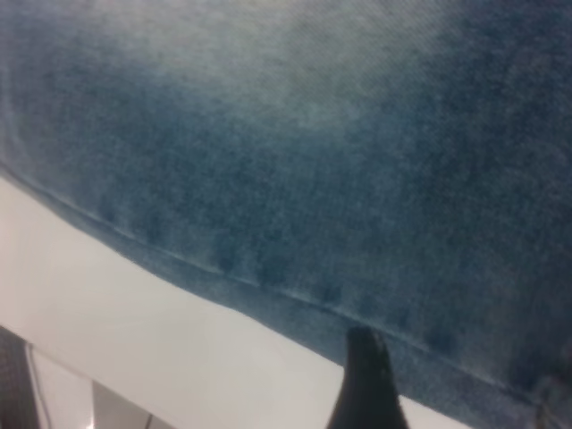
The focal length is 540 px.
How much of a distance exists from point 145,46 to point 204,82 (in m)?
0.03

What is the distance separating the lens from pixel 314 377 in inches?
7.43

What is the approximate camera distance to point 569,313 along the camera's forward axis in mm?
130

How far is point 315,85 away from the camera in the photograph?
153 mm

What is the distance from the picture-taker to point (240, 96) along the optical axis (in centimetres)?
16.4

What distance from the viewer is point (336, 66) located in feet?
0.49

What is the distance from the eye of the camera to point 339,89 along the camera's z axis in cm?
15.0

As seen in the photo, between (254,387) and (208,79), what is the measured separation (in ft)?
0.37

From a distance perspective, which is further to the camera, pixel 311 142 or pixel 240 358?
pixel 240 358

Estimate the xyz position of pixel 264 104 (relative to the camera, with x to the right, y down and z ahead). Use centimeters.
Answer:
(-0.5, -3.4, 16.1)

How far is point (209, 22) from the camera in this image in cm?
16.7

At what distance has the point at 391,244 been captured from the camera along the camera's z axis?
149mm

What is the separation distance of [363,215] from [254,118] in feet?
0.14

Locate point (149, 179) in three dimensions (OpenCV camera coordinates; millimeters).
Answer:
(-45, -14, 187)

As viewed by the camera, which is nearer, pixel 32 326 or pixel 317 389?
pixel 317 389

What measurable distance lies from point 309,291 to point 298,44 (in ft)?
0.24

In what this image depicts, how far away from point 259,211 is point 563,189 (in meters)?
0.08

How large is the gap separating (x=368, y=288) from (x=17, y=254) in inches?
8.14

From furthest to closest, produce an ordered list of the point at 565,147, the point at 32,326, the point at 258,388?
the point at 32,326 > the point at 258,388 > the point at 565,147

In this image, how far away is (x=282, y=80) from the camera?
0.16 m

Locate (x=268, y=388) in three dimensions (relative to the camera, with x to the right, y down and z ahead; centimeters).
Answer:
(-0.5, 6.3, 20.2)

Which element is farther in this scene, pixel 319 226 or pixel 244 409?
pixel 244 409

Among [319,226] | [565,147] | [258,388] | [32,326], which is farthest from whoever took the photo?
[32,326]
